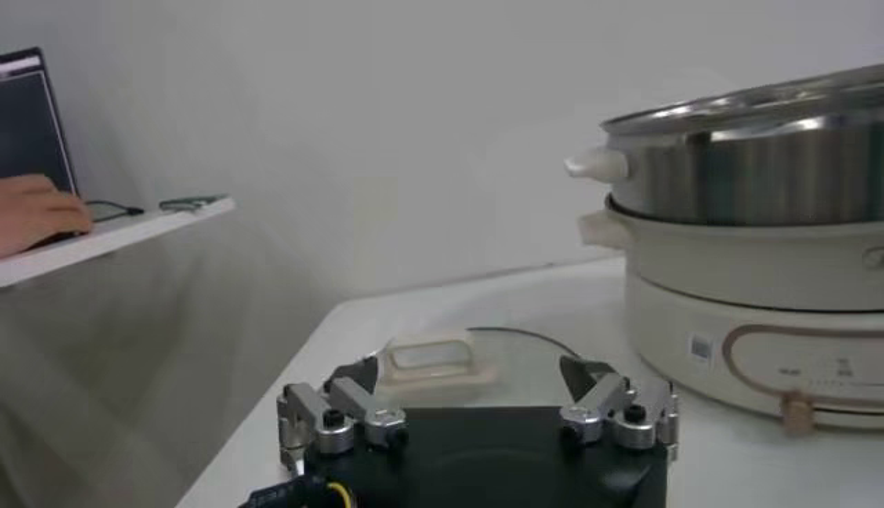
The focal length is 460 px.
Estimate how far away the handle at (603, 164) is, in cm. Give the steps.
Physical span ≈ 4.9 cm
Opposite edges: (565, 164), (627, 164)
Apparent span = 627 - 565 = 62 px
Distance from the camera = focal length · physical span / apparent span = 460 · 4.9 / 62 = 36.4 cm
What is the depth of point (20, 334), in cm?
84.3
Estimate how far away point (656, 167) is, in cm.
32.7
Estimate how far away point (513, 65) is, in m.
0.65
